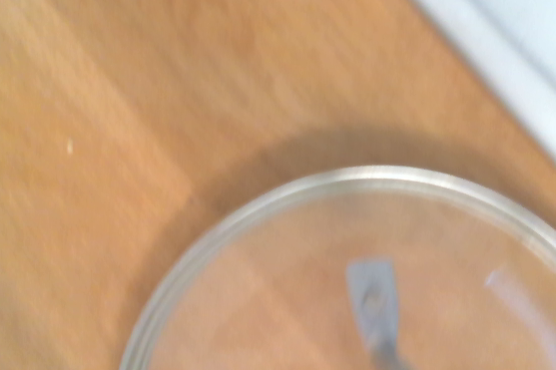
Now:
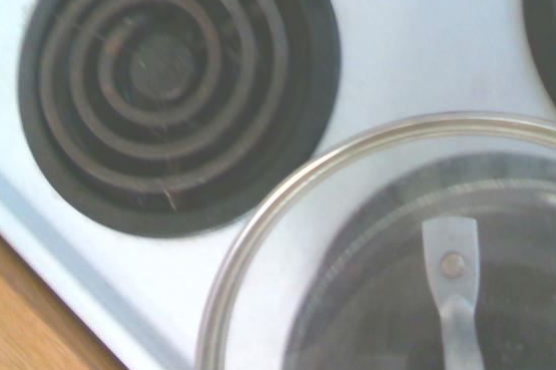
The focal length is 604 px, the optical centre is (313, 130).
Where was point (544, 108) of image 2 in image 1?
out of view
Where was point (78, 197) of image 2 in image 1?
out of view
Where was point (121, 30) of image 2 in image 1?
out of view
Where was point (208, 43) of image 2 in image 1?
out of view
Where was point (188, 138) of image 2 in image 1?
out of view
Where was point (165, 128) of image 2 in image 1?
out of view
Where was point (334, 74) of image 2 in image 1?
out of view
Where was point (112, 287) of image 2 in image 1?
out of view
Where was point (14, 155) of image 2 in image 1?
out of view
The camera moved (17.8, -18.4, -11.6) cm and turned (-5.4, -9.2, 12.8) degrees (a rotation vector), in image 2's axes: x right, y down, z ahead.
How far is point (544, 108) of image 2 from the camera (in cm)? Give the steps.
Same point in image 1: out of view, so can't triangulate
Depth by eye ≈ 29.6 cm
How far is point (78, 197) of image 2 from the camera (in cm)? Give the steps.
Same point in image 1: out of view, so can't triangulate
Depth by eye ≈ 33.0 cm
